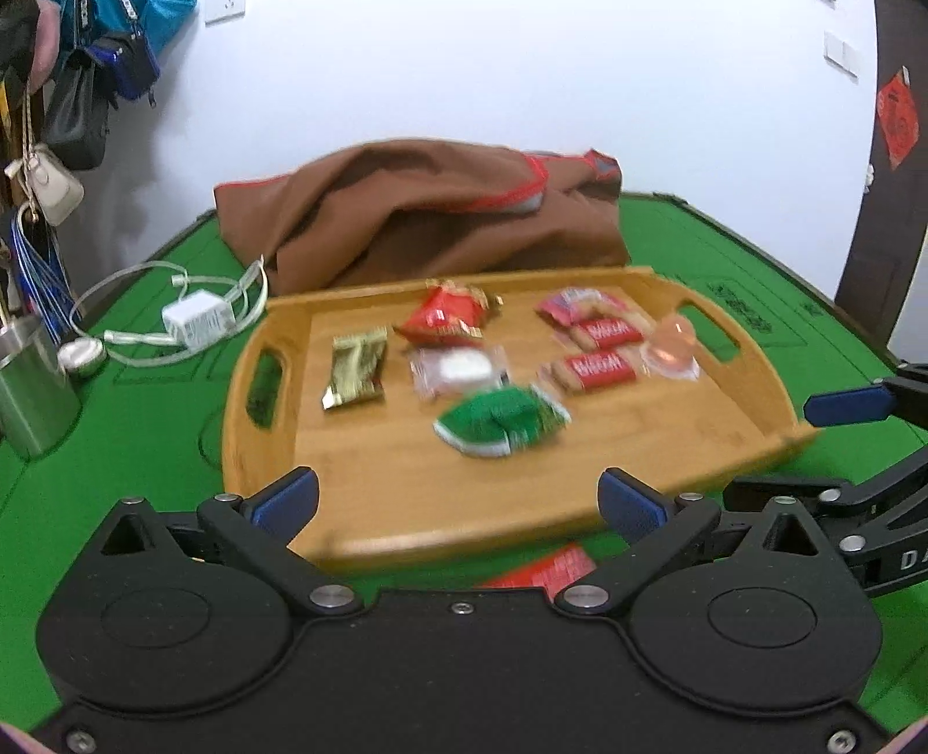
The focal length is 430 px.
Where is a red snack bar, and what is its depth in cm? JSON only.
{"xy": [597, 333], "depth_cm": 32.2}
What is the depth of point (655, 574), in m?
0.064
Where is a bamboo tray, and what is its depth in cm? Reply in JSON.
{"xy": [401, 496], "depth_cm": 21.2}
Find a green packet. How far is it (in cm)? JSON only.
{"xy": [507, 420], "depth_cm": 22.2}
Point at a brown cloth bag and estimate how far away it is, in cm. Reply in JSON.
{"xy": [404, 207], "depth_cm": 32.6}
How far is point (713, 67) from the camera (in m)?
0.646
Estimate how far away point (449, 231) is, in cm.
37.1
